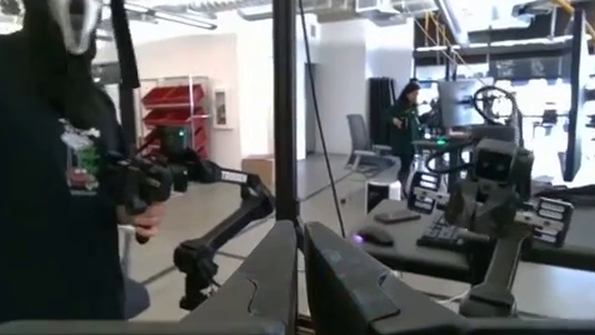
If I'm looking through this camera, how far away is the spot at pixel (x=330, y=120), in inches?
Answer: 194.6 in
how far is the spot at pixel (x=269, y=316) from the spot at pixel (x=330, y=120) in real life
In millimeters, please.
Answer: 4933 mm
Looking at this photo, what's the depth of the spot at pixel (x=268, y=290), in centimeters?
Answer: 6.9 cm
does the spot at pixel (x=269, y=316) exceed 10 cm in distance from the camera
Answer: nope
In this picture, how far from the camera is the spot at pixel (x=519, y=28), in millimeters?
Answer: 4661 mm
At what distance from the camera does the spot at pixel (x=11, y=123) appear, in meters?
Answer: 0.537 m
